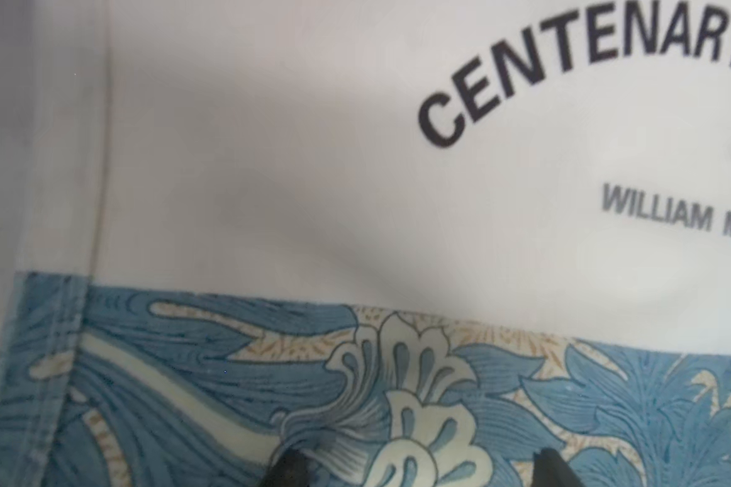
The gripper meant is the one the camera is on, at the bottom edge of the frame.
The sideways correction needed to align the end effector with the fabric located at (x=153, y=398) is 6.4 cm left.
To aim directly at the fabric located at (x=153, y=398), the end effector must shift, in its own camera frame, up.
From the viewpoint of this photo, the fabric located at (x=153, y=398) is 10.0 cm away.
